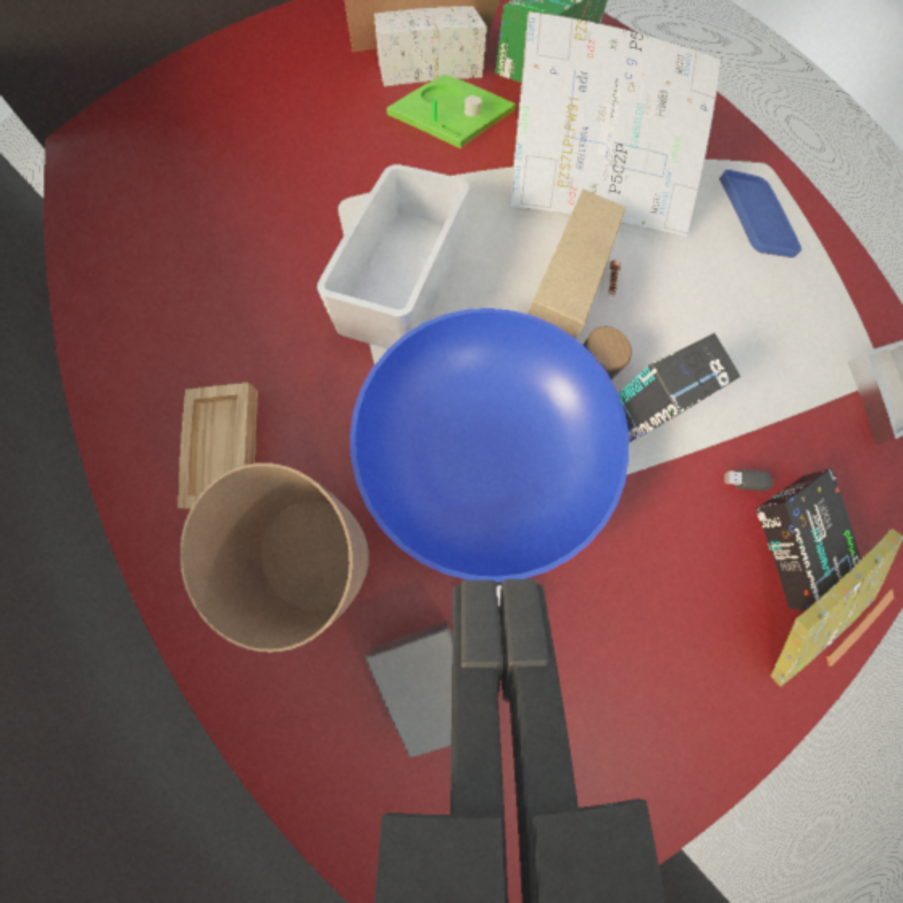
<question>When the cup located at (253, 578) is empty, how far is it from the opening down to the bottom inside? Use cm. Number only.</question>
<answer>9</answer>
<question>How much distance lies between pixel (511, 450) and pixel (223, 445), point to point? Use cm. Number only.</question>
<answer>19</answer>
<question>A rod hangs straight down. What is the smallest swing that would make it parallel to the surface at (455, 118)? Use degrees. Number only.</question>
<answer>88</answer>
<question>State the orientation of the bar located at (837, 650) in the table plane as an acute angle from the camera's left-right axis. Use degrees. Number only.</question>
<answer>24</answer>
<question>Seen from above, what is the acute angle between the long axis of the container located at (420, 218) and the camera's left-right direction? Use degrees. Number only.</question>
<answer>71</answer>
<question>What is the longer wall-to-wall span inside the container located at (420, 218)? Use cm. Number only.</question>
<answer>11</answer>
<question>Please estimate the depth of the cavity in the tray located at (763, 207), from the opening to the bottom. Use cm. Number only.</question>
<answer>1</answer>
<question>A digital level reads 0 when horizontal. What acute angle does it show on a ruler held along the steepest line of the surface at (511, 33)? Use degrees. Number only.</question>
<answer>90</answer>
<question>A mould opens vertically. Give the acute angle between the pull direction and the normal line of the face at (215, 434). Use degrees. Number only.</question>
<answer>0</answer>
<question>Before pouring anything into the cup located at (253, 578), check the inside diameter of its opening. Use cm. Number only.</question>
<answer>8</answer>
